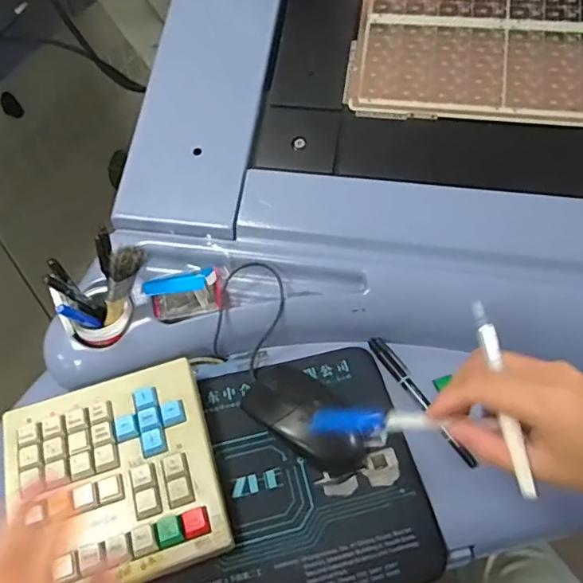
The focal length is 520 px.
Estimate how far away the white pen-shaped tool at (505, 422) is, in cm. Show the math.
Opposite edges: (477, 300), (530, 500)
Actual size parallel to the image plane ≈ 12.3 cm
Apparent size = √((530 - 477)² + (500 - 300)²) = 207 px
Depth = focal length · actual size / apparent size = 520 · 12.3 / 207 = 30.9 cm
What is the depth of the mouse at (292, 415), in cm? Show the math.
Opposite edges: (255, 375), (363, 461)
Actual size parallel to the image plane ≈ 11.7 cm
Apparent size = √((363 - 255)² + (461 - 375)²) = 138 px
Depth = focal length · actual size / apparent size = 520 · 11.7 / 138 = 44.1 cm
